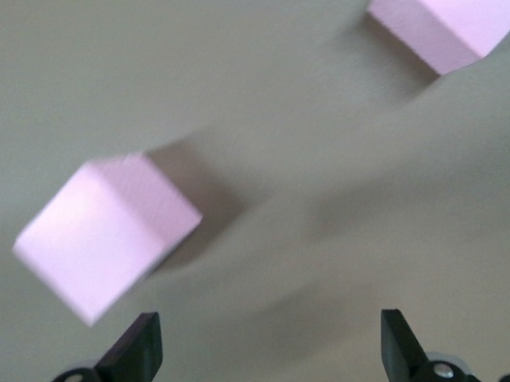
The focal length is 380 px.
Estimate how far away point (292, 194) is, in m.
0.237
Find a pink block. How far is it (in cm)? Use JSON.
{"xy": [117, 217], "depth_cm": 19.0}
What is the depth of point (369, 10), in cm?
21.1
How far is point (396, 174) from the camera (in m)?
0.229
